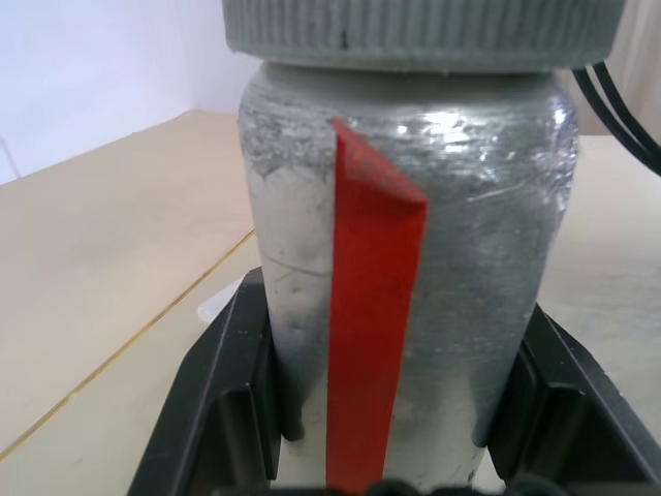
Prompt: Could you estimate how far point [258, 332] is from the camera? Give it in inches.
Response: Point [258, 332] sits 2.5 inches from the camera.

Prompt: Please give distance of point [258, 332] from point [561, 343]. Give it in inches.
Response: The vector from point [258, 332] to point [561, 343] has a length of 1.9 inches.

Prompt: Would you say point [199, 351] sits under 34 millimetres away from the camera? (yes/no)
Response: No

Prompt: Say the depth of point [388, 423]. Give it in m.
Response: Seen from the camera, point [388, 423] lies at a depth of 0.062 metres.

